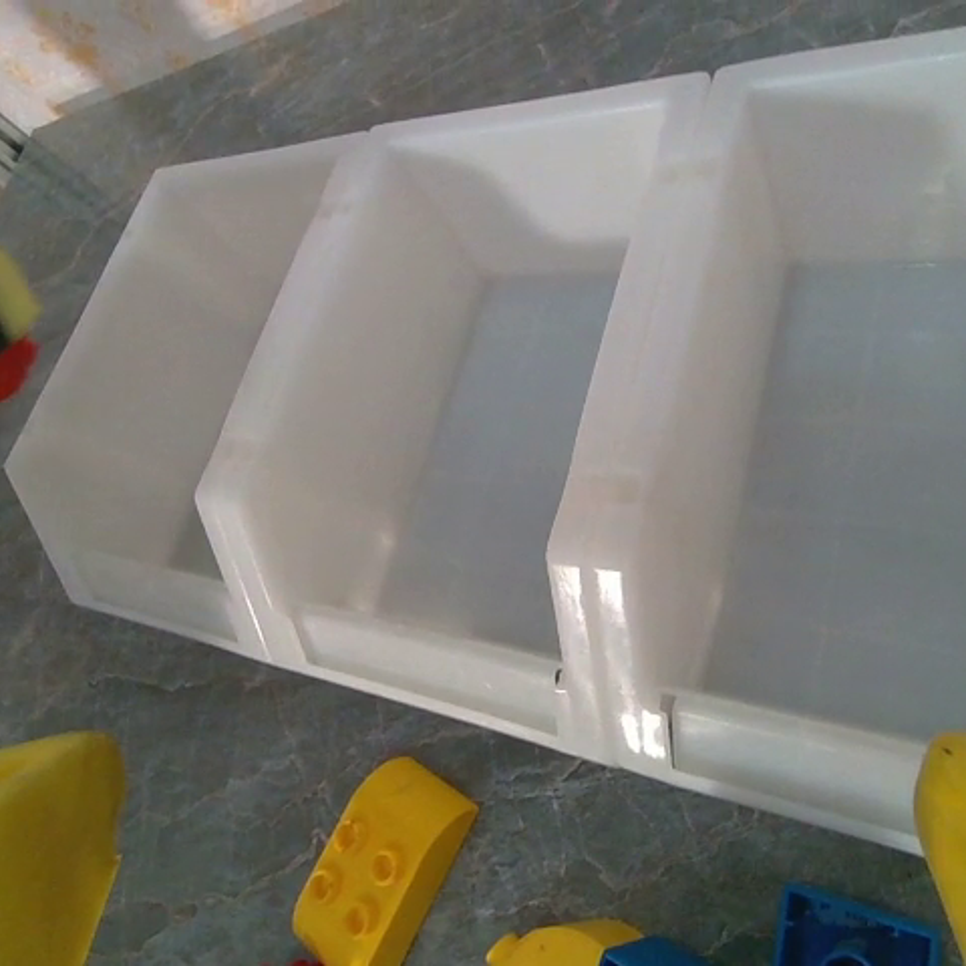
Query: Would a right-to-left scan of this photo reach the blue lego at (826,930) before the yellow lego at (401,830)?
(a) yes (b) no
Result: (a)
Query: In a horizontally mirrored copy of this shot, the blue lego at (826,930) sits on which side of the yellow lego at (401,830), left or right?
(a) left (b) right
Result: (a)
